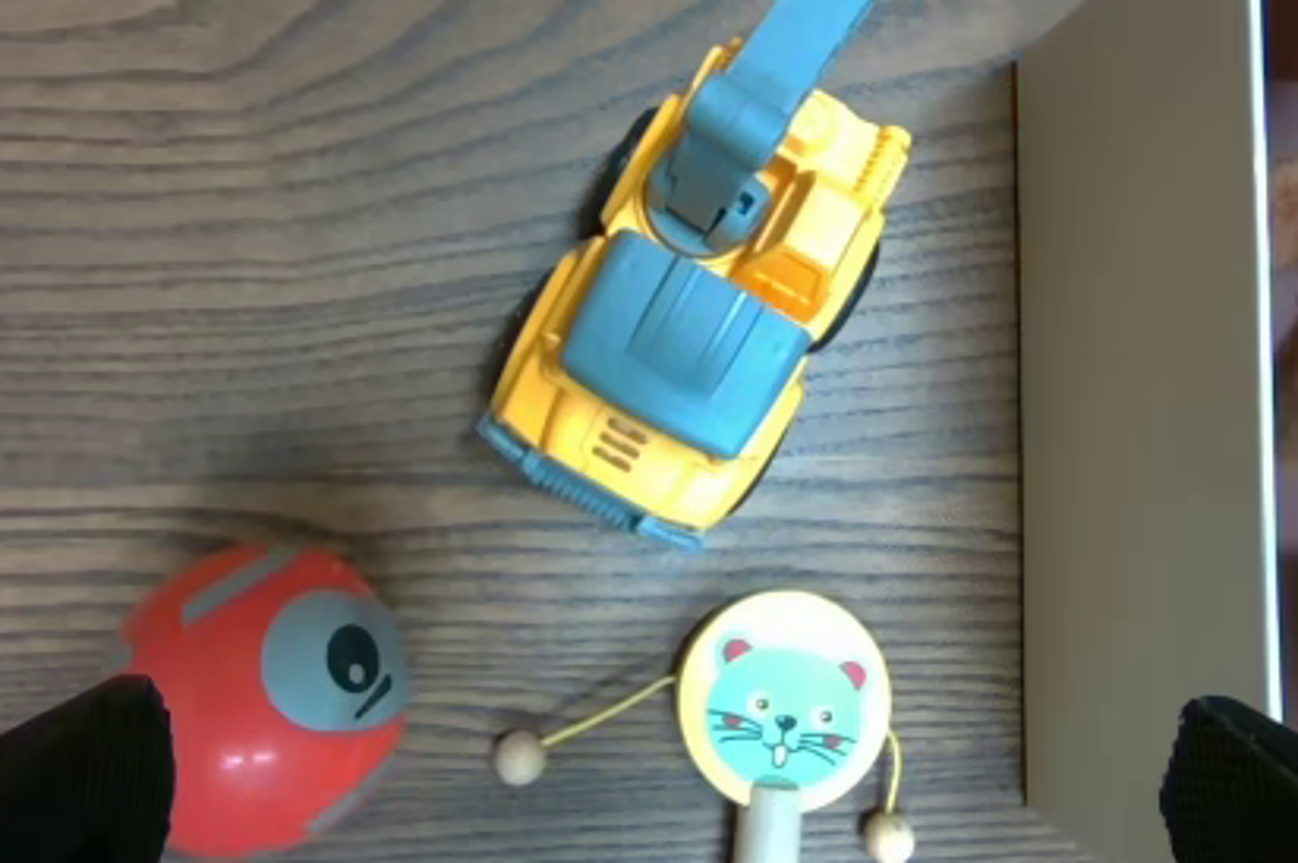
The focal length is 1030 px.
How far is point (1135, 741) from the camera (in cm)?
20.4
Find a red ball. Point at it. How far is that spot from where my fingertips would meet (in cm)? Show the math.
Where the fingertips would meet: pixel (664, 730), depth ~ 9.5 cm
Red ball: pixel (263, 637), depth ~ 18.4 cm
Ahead = object depth - fingertip depth = 18.4 - 9.5 = 8.9 cm
Right of the fingertips ~ -7.3 cm
Down from the fingertips ~ 1.5 cm
Distance = sqrt(ahead**2 + right**2 + down**2) = sqrt(8.9**2 + (-7.3)**2 + 1.5**2) = 11.6 cm
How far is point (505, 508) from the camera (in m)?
0.244
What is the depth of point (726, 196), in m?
0.188
